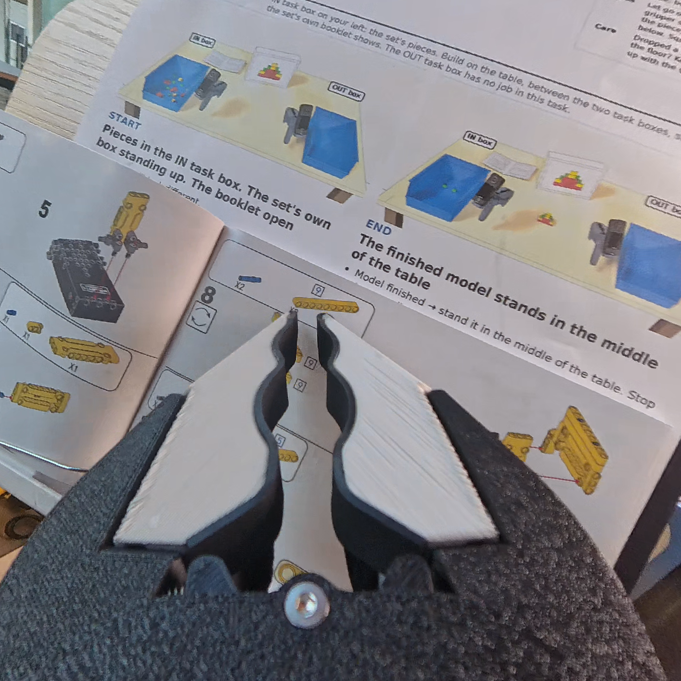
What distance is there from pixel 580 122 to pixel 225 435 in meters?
0.179

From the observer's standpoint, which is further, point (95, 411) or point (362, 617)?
point (95, 411)

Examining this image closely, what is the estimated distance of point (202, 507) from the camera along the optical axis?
65mm

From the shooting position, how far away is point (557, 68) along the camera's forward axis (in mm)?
170

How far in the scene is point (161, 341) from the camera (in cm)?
15.9

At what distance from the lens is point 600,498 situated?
0.470 ft

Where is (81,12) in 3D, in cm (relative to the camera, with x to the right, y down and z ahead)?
(-12.8, -16.1, 18.8)

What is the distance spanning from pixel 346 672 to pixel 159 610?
0.025m

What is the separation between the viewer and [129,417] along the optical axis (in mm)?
157

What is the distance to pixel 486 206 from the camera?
0.161 meters

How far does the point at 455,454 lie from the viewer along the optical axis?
80mm

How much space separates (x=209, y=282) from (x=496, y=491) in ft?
0.440

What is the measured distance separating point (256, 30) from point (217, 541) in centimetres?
21.0

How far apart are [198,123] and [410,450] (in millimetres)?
172

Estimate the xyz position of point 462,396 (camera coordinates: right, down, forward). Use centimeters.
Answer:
(4.5, 2.2, 15.0)

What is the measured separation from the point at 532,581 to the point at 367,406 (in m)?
0.045

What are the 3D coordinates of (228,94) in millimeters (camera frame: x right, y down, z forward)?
(-51, -110, 176)

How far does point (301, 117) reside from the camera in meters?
0.172

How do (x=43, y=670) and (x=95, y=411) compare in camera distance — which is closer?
(x=43, y=670)

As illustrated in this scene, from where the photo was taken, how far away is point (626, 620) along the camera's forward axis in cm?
5.6
